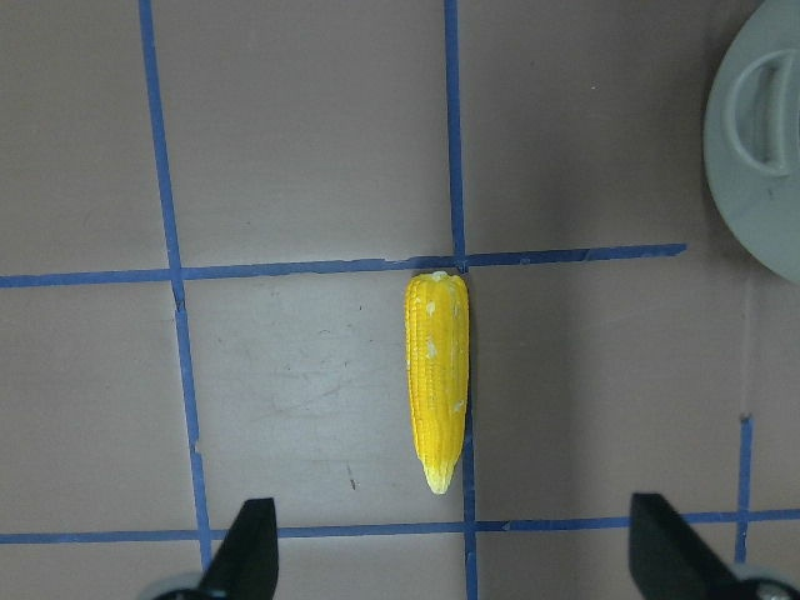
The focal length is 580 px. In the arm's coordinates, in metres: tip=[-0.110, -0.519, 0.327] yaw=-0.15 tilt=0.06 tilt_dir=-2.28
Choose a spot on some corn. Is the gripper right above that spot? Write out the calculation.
Corn: at (438, 306)
Going straight down, the gripper lands at: (431, 322)
Gap right in the image ≈ 0.005 m
Gap up in the image ≈ 0.011 m
Image right, in the arm's axes = (cos(yaw), sin(yaw)) = (cos(-0.15), sin(-0.15)) = (0.989, -0.149)
Image up, in the arm's axes = (-sin(yaw), cos(yaw)) = (0.149, 0.989)
Move = gap right × image right + gap up × image up = 0.005 × (0.989, -0.149) + 0.011 × (0.149, 0.989) = (0.007, 0.010) m
Target = tip + move = (-0.110, -0.519) + (0.007, 0.010) = (-0.103, -0.509) m
Distance to move = √(0.007² + 0.010²) = 0.012 m
Lined up (within 0.02 m)? 0.012 < 0.02, so yes
